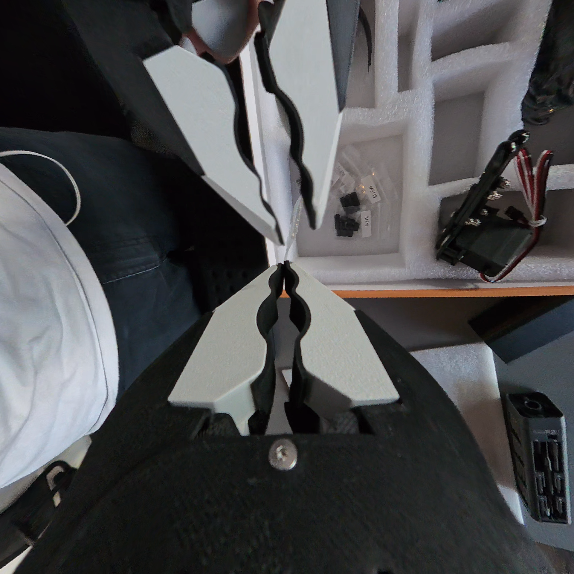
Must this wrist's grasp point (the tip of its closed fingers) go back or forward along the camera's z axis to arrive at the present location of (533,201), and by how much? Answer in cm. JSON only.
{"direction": "forward", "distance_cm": 2.1}

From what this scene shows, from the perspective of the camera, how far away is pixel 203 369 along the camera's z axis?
0.073 m

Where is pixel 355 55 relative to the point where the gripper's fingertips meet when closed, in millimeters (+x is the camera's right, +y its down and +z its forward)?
(66, -204, 72)

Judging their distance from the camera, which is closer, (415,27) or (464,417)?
(415,27)

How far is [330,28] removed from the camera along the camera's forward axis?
0.090 m

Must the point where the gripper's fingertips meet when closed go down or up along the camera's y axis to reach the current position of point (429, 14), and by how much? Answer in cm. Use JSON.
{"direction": "up", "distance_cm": 17.3}

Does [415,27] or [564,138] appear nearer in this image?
[415,27]

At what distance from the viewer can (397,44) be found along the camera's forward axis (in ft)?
0.575

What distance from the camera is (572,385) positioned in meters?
0.280

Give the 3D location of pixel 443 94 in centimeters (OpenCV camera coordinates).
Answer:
(13.3, -16.4, 20.5)

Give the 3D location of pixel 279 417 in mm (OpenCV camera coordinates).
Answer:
(-13, 232, 428)

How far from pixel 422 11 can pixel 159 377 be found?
0.880 ft

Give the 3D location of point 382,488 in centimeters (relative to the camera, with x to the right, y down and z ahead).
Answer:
(1.8, 3.8, 4.5)

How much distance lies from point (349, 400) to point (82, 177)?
0.330 metres

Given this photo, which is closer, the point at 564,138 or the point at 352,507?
the point at 352,507

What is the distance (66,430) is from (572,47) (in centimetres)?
50.7

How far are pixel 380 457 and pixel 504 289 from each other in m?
0.216

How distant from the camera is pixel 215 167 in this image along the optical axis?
109 millimetres

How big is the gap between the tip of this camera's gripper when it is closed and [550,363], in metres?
0.346

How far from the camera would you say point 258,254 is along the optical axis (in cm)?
31.7

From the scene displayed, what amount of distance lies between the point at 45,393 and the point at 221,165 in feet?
0.816

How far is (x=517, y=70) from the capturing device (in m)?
0.160

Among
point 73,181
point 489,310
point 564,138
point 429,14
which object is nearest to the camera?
point 429,14

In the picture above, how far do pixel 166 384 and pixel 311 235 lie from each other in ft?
0.831

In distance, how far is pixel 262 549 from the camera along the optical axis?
0.128 feet

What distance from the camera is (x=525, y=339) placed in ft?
0.783

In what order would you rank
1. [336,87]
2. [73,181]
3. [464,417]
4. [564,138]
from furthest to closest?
[464,417]
[73,181]
[564,138]
[336,87]
